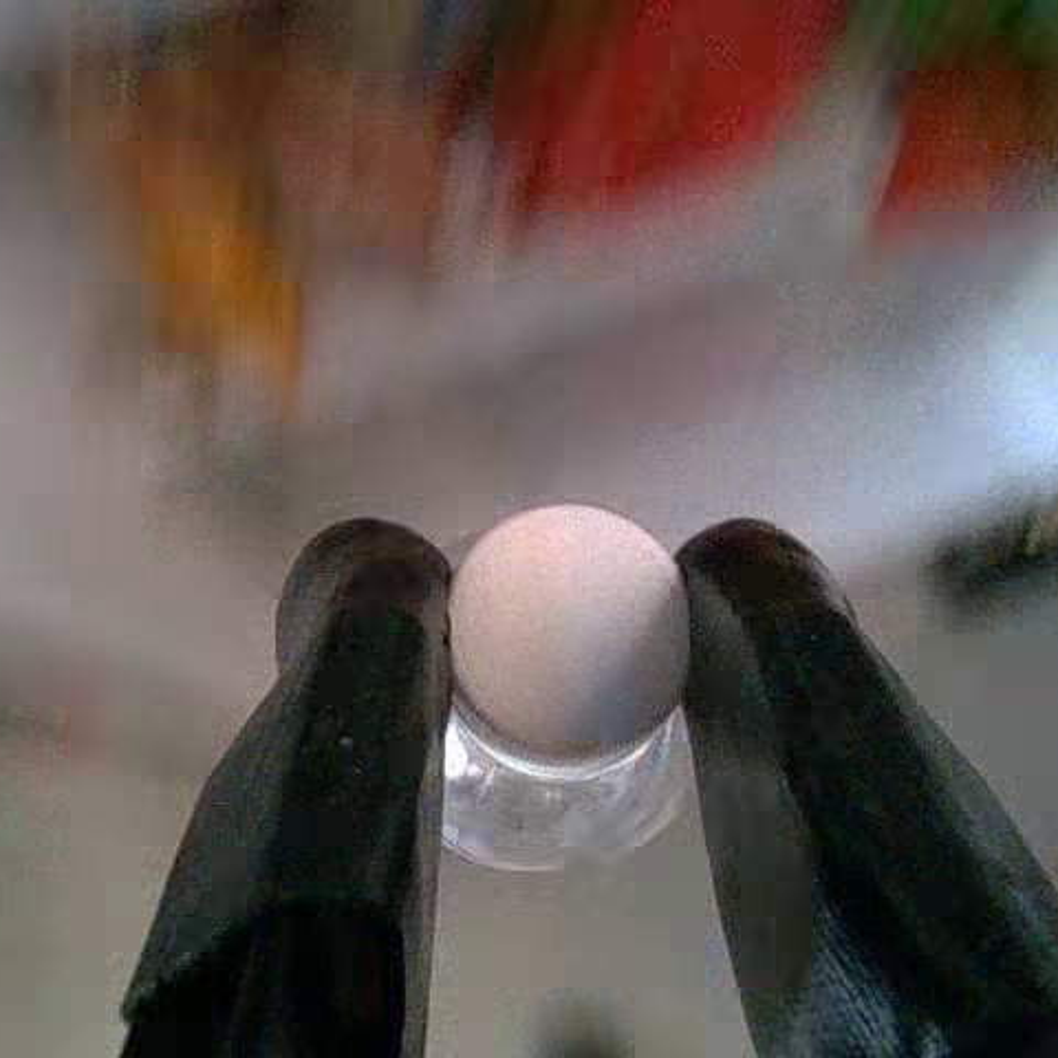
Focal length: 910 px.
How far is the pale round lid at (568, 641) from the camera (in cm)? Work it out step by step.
True size ≈ 2.7 cm
Endpoints: (568, 505), (568, 754)
Size in the image = 754 - 505 = 249 px
Depth = focal length × true size / size in the image = 910 × 2.7 / 249 = 9.9 cm
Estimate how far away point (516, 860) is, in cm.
11.1
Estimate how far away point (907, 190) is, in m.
0.425
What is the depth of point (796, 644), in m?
0.074
